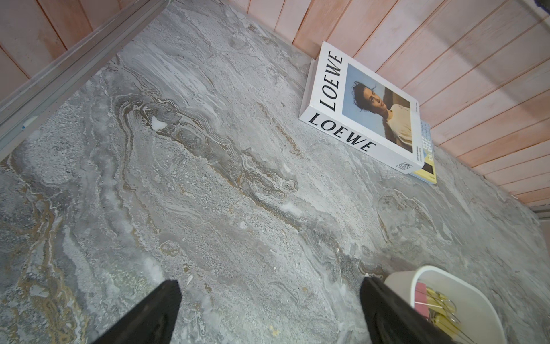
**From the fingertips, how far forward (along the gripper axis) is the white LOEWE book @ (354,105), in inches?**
12.6 in from the fingertips.

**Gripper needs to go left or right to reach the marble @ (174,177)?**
Going by the photo, left.

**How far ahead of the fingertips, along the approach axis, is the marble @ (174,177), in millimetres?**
That'd be 164 mm.

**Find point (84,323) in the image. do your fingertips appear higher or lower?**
In the image, the fingertips appear higher than point (84,323).

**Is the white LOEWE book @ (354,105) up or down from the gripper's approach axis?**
For pointing at the white LOEWE book @ (354,105), the required vertical shift in the tool frame is up.

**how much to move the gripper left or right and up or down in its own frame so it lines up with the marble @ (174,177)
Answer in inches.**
In gripper coordinates, pointing the fingers straight at the marble @ (174,177) calls for a shift of 4.9 in to the left and 1.1 in down.

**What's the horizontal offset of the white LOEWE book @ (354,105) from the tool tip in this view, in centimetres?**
16.0 cm to the right to line up with the white LOEWE book @ (354,105).

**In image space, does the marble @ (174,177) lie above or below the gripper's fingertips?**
The marble @ (174,177) appears above the gripper's fingertips in the picture.

